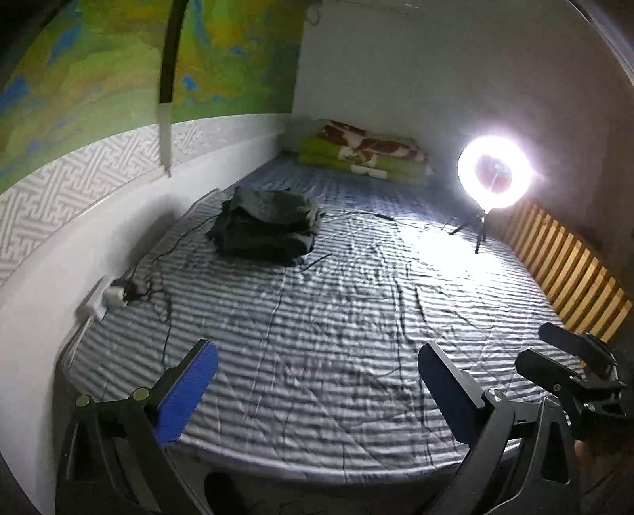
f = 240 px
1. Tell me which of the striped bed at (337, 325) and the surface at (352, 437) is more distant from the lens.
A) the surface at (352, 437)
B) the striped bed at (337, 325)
B)
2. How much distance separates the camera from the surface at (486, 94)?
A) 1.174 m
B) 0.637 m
A)
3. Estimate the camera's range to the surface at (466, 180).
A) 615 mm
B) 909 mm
B)
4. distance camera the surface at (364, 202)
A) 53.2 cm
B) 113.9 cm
B)
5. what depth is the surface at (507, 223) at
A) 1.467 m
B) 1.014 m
B)
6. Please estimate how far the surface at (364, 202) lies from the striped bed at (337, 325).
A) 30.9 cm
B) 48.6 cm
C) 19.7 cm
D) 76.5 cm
D)
